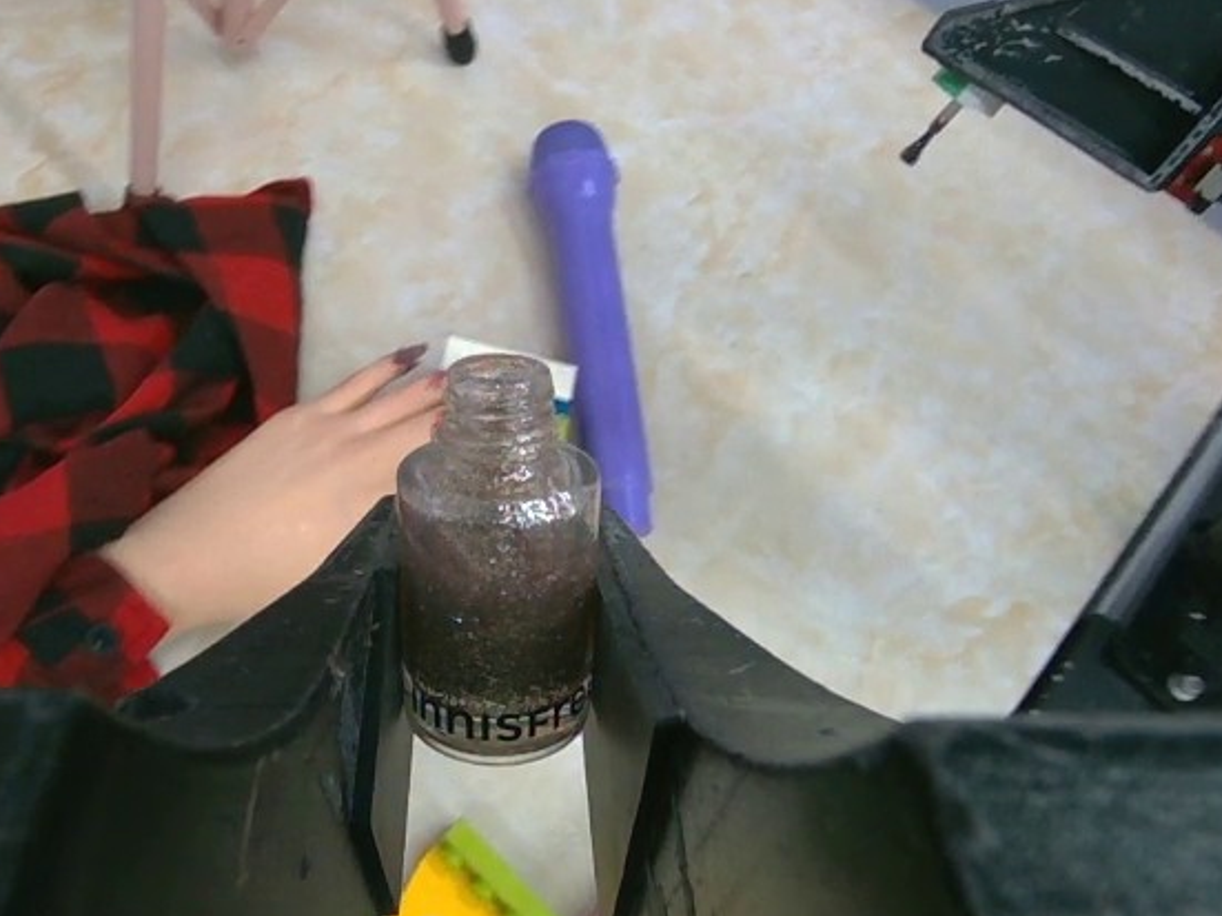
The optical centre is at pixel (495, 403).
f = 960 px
> Tell me the x, y and z of the purple toy microphone as seen from the camera, in mm, with x right, y down, z forward.
(42, -124, 508)
> What is the position of the bottle in mm, measured from the camera along the axes x right, y down, z forward?
(1, 9, 104)
